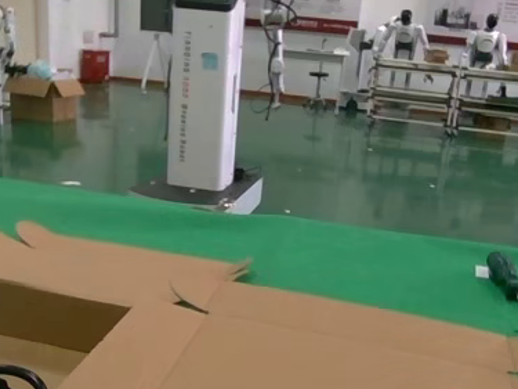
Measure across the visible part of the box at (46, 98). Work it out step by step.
True size ≈ 61.3 cm
Edge pixels: (11, 98), (78, 98)
Size in the image = 78 − 11 = 67 px
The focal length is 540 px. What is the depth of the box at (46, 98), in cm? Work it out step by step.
Depth = focal length × true size / size in the image = 540 × 61.3 / 67 = 494.1 cm
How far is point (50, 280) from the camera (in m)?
0.500
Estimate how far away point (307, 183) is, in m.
3.901
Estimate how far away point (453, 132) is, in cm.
597.9
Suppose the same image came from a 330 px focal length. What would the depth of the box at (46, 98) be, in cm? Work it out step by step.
Depth = focal length × true size / size in the image = 330 × 61.3 / 67 = 301.9 cm
